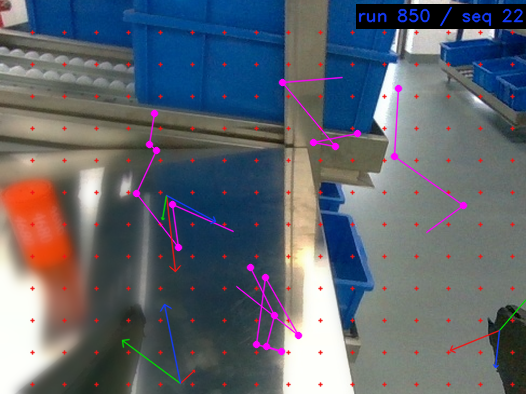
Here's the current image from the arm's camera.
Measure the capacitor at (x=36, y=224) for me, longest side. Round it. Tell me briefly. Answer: Roughly 9 cm at its longest.
